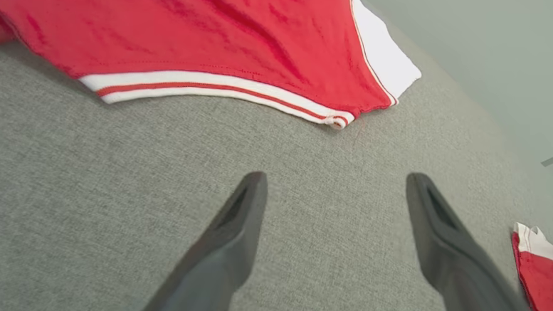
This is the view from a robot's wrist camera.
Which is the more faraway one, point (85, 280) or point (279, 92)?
point (279, 92)

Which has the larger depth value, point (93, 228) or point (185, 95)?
point (185, 95)

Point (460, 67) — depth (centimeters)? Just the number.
73.9

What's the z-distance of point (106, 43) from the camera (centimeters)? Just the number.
17.7

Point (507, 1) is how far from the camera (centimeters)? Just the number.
61.4

